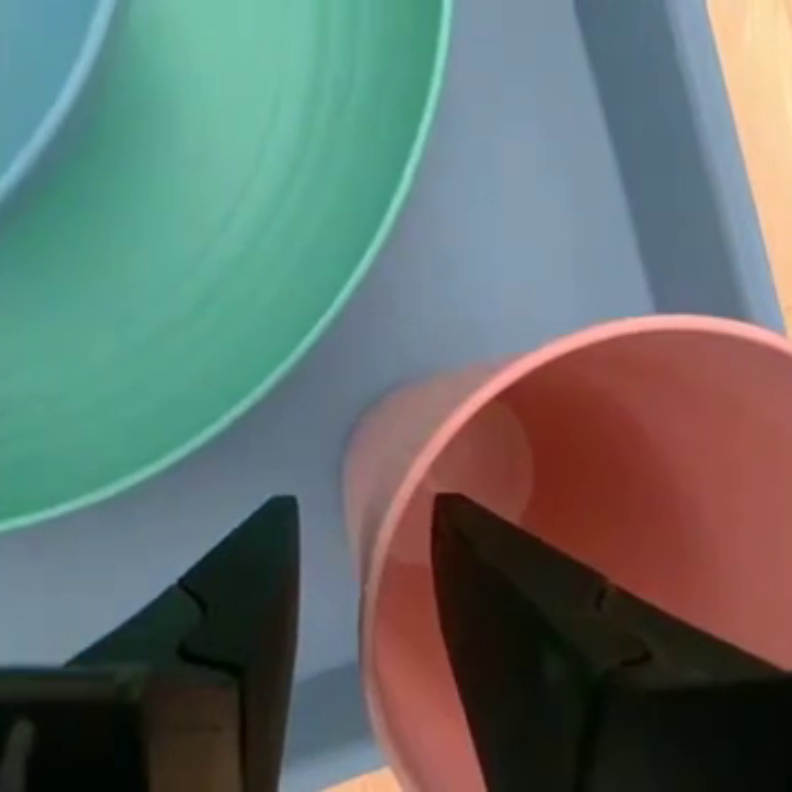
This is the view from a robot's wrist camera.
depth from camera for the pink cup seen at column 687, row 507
12.9 cm
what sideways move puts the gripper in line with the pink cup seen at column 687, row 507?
6.1 cm to the right
